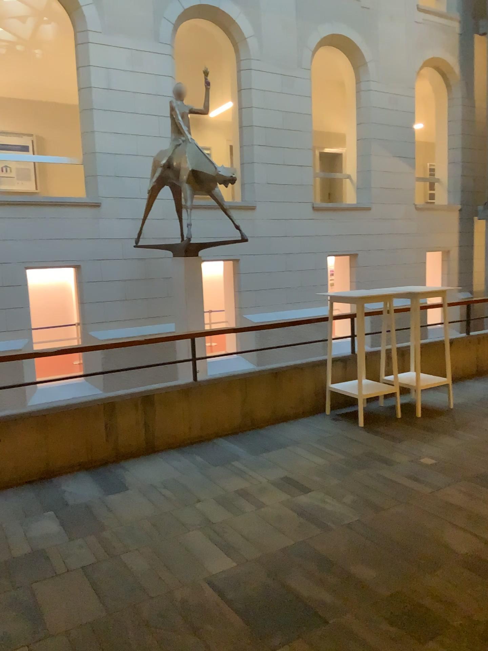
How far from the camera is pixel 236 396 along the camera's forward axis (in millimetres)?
4875

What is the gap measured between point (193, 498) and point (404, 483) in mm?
1397

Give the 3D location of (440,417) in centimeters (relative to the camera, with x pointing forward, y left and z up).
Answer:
(500, -182, -91)

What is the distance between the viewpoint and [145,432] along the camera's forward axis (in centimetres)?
441

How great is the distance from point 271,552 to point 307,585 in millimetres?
334

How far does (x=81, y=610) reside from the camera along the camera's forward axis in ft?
7.92

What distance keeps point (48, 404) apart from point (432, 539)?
2.83 metres

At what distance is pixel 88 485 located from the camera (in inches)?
148

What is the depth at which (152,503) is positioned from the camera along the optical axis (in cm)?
343

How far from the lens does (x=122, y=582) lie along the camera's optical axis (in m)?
2.62

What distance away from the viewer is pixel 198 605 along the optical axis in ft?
7.89

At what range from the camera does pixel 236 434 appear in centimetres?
482

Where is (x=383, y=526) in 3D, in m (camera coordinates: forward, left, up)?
(3.04, -0.79, -1.17)

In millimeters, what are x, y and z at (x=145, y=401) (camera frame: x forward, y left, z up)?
(4418, 802, -682)

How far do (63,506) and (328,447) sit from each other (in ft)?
6.72

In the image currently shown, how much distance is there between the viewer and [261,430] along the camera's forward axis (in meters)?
4.97

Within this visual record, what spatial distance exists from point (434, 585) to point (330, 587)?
481 millimetres
